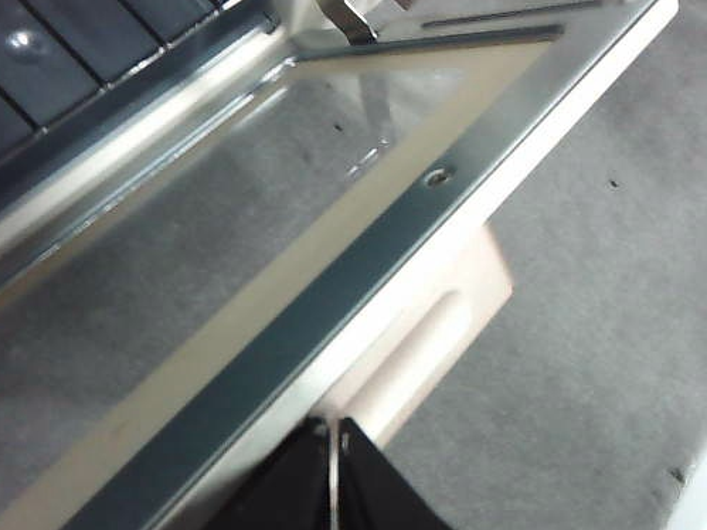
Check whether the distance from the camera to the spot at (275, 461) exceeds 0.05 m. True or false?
true
